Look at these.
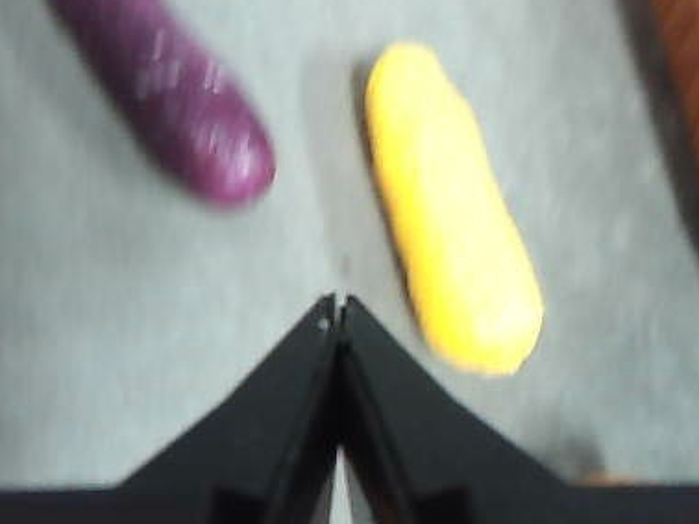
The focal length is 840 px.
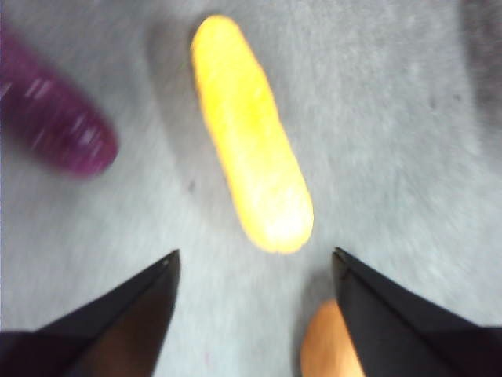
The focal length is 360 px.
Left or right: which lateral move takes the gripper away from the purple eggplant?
right

